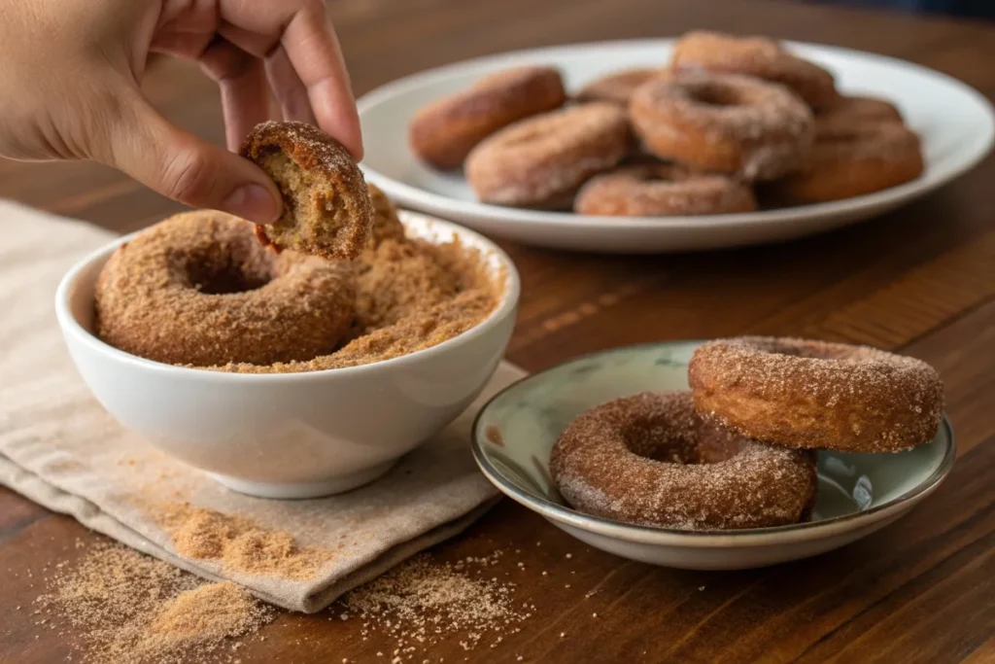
> In this image, which is closer: the surface at (307, 294) or the surface at (885, 276)?
The surface at (307, 294), it seems.
> Do you think the sugar-coated donut at (219, 296) or the stack of donut at (671, 135) is closer to the camera?
The sugar-coated donut.
> Length of the straight line joining the surface at (307, 294) and the stack of donut at (671, 135) in centimeters?
Estimated: 25 cm.
> I'm wondering how far the sugar-coated donut at (219, 296) is from the surface at (270, 313). Answer in centimeters.
Best guess: 2 cm.
> Checking: how far is the surface at (270, 313) from my camera right now in centimeters?
Approximately 57 cm.
> Looking at this photo, what's the depth of the surface at (132, 1) in centimeters?
About 57 cm from the camera.
> How far does the surface at (132, 1) sit from the surface at (885, 276) in centimeters?
Around 34 cm.
